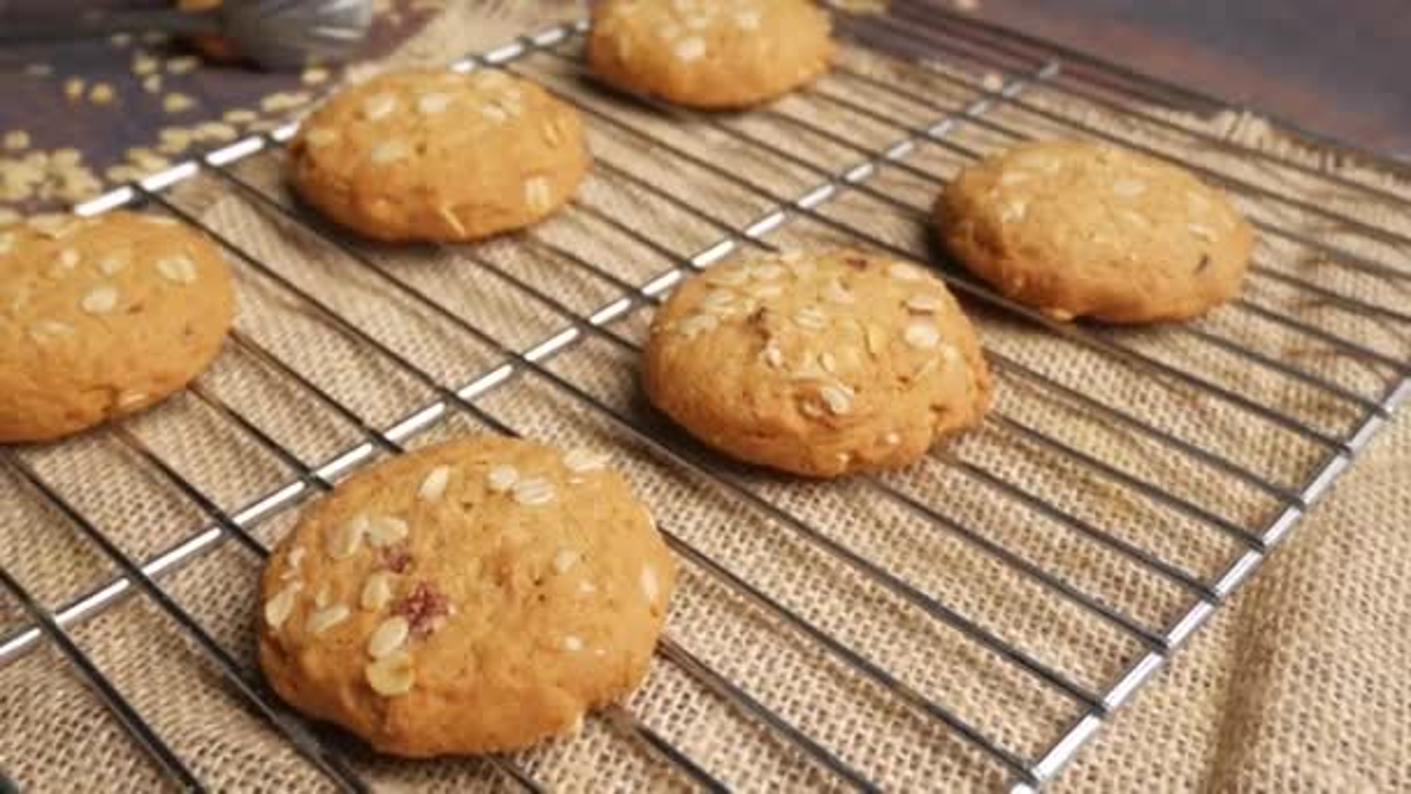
- What's the actual width across the golden brown cookie @ column 467, row 600? Measure in centimeters. A rough figure will do.
- 7 centimeters
- Estimate how far from the lens the golden brown cookie @ column 467, row 600 is. Measure in centimeters. A rough figure will do.
- 35 centimeters
